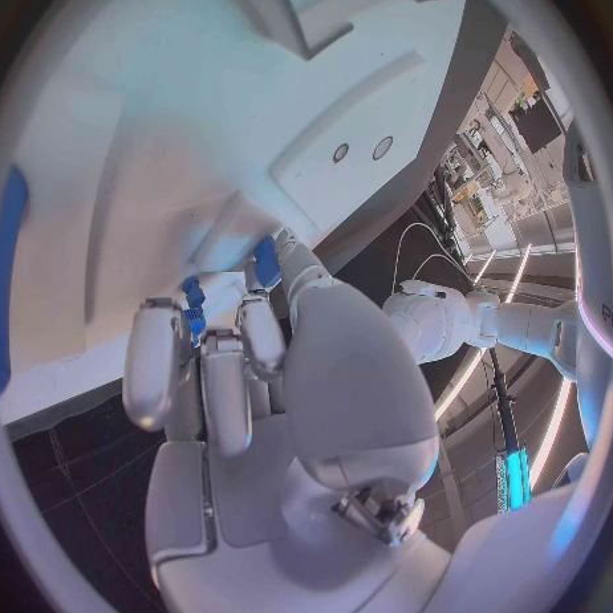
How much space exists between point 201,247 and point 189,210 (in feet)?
0.092

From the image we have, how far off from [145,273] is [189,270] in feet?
0.106

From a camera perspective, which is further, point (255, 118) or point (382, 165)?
point (382, 165)

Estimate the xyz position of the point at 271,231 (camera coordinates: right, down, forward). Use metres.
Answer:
(-0.027, -0.047, 0.133)

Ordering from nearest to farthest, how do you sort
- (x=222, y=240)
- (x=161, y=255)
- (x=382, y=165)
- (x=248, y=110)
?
(x=248, y=110) < (x=161, y=255) < (x=222, y=240) < (x=382, y=165)

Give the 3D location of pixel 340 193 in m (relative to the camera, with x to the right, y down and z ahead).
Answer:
(0.031, -0.082, 0.149)

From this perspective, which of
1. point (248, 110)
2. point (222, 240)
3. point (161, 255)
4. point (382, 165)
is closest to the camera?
point (248, 110)

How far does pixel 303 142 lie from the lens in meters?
0.081

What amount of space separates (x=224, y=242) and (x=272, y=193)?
1.56 inches

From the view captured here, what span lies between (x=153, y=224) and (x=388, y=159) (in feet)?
0.639

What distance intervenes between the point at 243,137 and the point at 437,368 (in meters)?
1.481

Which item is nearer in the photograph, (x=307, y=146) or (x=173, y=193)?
(x=173, y=193)

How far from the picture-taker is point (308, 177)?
4.07 inches

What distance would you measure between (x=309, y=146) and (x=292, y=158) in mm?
11

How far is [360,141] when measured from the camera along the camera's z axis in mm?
100

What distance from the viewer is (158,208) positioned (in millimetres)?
58

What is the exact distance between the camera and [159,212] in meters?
0.060

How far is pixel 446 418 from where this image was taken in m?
2.223

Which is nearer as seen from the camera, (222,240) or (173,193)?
(173,193)

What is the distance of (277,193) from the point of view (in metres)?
0.107

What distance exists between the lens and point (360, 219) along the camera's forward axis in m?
0.273

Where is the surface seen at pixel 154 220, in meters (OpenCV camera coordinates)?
(-0.069, -0.032, 0.060)

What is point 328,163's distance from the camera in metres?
0.103
